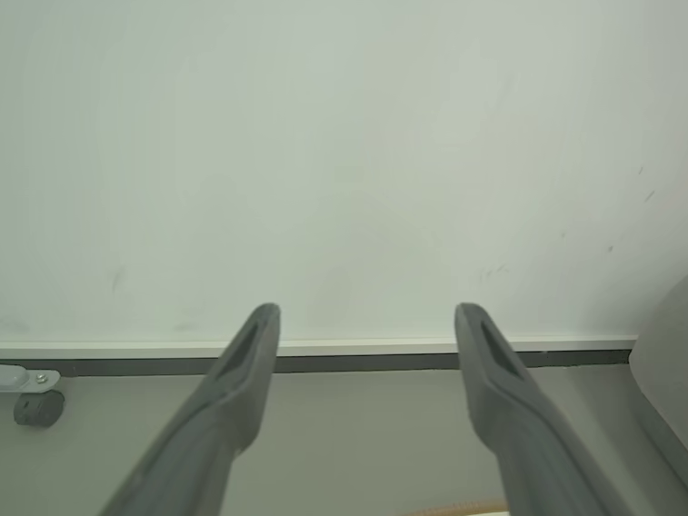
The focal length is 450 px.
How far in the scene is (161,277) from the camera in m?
0.721

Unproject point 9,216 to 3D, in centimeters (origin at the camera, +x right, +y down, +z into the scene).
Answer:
(-48.6, -6.0, 66.3)

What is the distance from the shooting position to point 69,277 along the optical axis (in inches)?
28.34

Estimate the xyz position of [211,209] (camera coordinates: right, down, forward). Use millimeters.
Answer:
(-189, -69, 660)

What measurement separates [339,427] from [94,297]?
460 mm

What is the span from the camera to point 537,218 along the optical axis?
2.204 ft

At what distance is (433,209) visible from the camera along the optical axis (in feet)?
2.177

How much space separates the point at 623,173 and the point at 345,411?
0.578 meters

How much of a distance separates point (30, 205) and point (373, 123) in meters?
0.503

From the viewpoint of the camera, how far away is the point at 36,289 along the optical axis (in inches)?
28.73

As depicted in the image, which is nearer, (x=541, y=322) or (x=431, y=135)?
(x=431, y=135)

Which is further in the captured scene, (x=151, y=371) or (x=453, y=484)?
(x=151, y=371)

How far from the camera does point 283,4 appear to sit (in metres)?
0.528

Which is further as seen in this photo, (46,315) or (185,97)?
(46,315)

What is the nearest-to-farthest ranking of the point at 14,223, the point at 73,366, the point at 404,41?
the point at 404,41 → the point at 14,223 → the point at 73,366

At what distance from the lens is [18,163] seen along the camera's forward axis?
0.623 metres

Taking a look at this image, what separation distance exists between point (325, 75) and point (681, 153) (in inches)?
20.39

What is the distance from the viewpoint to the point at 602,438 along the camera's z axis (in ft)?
2.199

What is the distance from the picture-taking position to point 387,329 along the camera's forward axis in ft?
2.569

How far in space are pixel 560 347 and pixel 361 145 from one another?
0.530 meters

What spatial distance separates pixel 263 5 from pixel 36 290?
566 mm

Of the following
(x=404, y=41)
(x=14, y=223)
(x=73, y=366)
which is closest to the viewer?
(x=404, y=41)

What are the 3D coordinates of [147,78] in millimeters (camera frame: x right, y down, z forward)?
(-238, -219, 570)
